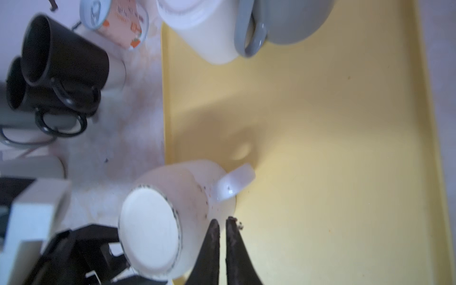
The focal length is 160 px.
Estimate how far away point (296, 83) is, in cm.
17.2
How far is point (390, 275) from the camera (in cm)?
13.7
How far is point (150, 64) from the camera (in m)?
0.265
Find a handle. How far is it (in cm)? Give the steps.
Position in the image: (234, 183)
Edge pixels: (227, 173), (239, 191)
Apparent size = √((239 - 227)² + (191 - 173)²) = 22 px
Physical size ≈ 1.8 cm
Distance = focal length × physical size / apparent size = 160 × 1.8 / 22 = 13.1 cm
